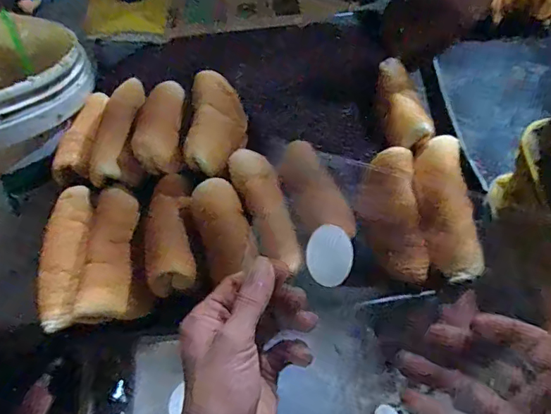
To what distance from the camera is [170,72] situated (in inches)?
28.82

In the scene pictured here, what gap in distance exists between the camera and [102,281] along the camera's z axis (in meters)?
0.46

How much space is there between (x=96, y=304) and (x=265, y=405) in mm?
219

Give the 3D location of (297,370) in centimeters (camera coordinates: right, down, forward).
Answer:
(2.3, 16.8, 48.2)

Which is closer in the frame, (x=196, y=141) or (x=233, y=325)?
(x=233, y=325)

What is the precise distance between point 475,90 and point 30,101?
0.85 m

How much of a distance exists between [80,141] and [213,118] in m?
0.17

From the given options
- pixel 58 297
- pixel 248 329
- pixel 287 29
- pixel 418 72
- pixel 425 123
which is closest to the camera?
pixel 248 329

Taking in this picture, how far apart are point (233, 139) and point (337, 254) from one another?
0.867 ft

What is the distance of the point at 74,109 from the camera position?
57.0 cm

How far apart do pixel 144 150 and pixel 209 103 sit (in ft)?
0.29

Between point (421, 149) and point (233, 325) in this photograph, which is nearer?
point (233, 325)

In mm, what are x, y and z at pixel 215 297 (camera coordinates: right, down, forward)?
(-42, 64, 333)

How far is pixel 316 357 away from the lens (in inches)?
19.05

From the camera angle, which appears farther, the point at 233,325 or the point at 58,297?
the point at 58,297

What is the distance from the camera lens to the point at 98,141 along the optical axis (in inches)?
20.25

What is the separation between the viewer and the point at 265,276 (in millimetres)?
317

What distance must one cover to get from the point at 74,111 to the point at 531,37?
3.294 feet

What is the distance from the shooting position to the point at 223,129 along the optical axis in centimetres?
52.1

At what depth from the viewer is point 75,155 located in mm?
530

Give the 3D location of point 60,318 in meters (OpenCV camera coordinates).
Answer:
(-0.206, 0.107, 0.450)

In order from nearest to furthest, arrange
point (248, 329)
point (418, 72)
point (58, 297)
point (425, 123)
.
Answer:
point (248, 329) → point (58, 297) → point (425, 123) → point (418, 72)

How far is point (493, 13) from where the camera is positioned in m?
1.03
